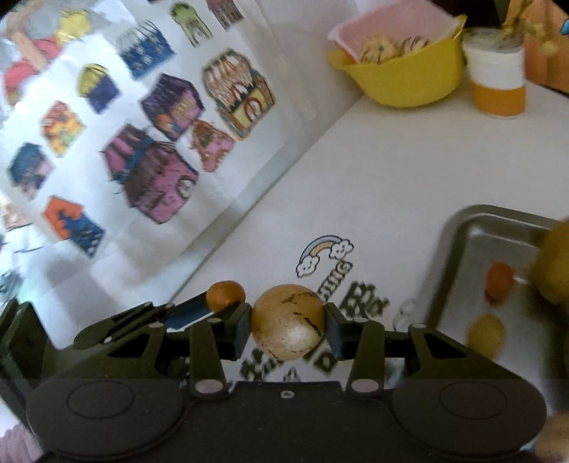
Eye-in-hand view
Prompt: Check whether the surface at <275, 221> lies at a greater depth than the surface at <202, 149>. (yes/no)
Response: Yes.

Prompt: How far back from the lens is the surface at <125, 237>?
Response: 10 in.

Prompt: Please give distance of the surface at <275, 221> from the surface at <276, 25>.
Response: 11 in.

